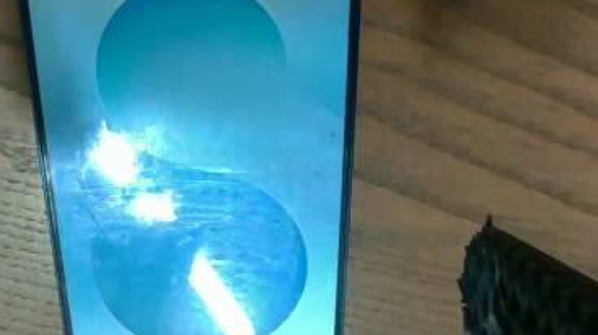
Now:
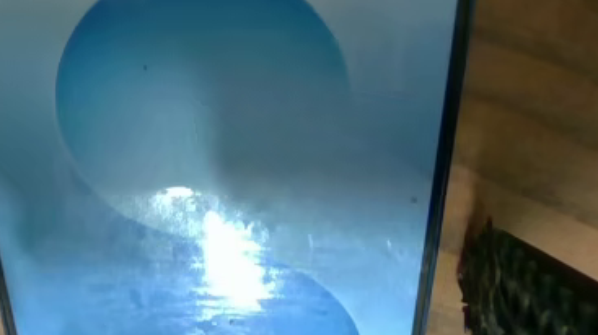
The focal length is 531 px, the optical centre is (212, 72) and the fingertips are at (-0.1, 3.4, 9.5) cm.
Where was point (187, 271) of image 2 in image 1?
[182, 190]
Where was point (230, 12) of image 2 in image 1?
[208, 9]
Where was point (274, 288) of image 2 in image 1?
[242, 202]
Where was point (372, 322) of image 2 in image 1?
[311, 229]
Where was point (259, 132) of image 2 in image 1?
[229, 90]
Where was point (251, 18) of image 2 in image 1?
[221, 13]
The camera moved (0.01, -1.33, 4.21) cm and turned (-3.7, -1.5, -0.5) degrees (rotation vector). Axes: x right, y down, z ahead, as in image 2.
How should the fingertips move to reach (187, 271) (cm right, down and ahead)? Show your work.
Match in image 1: (182, 190)
Lens distortion: small
Without the rotation = (182, 190) rotated by (3.7, 1.5, 0.5) degrees = (195, 154)
Parallax in y = 154 - 271 = -117 px
Pixels from centre = 154 - 72 = 82 px
Depth = (focal length · move down - pixels from centre · move ahead) / parallax = (531 · (-1.33) - 82 · 4.21) / (-117) = (-706.23 - 345.22) / (-117) = -1051.45 / (-117) = 9.0 cm
Right of the camera = (x - centre x) · depth / focal length = (187 - 212) · 9.0 / 531 = -0.4 cm
Down from the camera = (y - centre y) · depth / focal length = (271 - 72) · 9.0 / 531 = 3.4 cm
Offset = (right, down, depth) - fingertips = (-0.4, 3.4, 9.0) - (-0.1, 3.4, 9.5) = (-0.3, 0.0, -0.5) cm
Between the fingers? yes
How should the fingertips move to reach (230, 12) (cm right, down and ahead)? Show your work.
Match in image 1: (208, 9)
Lens distortion: small
Without the rotation = (208, 9) rotated by (3.7, 1.5, 0.5) degrees = (223, -26)
Parallax in y = -26 - 12 = -38 px
Pixels from centre = -26 - 72 = -98 px
Depth = (focal length · move down - pixels from centre · move ahead) / parallax = (531 · (-1.33) - (-98) · 4.21) / (-38) = (-706.23 - (-412.58)) / (-38) = -293.65 / (-38) = 7.7 cm
Right of the camera = (x - centre x) · depth / focal length = (230 - 212) · 7.7 / 531 = 0.3 cm
Down from the camera = (y - centre y) · depth / focal length = (12 - 72) · 7.7 / 531 = -0.9 cm
Offset = (right, down, depth) - fingertips = (0.3, -0.9, 7.7) - (-0.1, 3.4, 9.5) = (0.4, -4.3, -1.8) cm
Between the fingers? no
